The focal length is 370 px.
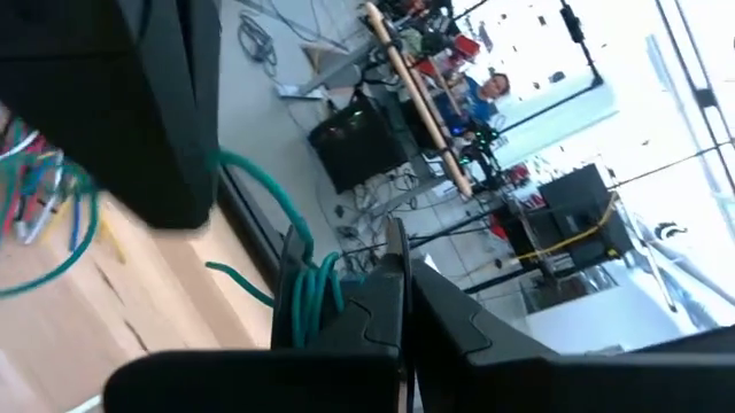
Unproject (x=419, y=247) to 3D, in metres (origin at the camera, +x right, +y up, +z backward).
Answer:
(0.428, -0.329, -3.159)

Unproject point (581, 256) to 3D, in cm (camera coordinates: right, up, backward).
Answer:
(131.3, -29.7, -228.4)

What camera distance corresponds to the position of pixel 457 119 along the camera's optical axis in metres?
2.359

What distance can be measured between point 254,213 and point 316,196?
185.3cm

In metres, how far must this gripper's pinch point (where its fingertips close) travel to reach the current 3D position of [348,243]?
2.181

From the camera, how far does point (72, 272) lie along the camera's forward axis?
0.696ft

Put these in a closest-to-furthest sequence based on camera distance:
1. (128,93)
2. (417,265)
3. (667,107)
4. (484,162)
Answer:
(128,93)
(417,265)
(484,162)
(667,107)

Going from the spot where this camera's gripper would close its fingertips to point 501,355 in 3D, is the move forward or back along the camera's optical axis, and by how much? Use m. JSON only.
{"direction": "back", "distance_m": 0.053}

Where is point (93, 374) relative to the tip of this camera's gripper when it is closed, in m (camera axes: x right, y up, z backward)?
(-0.160, -0.072, -0.090)

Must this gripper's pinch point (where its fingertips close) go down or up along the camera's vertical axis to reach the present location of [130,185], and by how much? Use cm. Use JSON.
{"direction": "up", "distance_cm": 2.2}

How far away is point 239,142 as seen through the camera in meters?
1.752

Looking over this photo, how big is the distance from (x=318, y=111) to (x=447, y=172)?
112.7 centimetres

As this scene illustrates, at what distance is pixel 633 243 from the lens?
7.288 feet

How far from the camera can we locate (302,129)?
2421mm

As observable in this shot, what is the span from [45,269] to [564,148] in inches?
188.99

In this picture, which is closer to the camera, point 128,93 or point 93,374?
point 128,93

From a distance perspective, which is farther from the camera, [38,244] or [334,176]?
[334,176]

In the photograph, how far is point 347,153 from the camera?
2428mm

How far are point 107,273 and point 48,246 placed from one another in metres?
0.034

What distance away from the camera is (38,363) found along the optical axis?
0.182 metres

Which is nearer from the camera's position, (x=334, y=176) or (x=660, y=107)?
(x=334, y=176)

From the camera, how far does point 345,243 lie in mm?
2233

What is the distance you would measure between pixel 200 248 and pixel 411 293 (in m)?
0.259

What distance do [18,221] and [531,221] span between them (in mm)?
2559

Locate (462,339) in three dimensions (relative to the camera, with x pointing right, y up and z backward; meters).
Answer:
(0.015, -0.022, -0.062)

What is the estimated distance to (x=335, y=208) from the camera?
2.335 meters

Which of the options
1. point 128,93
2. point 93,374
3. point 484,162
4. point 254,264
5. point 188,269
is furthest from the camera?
point 484,162
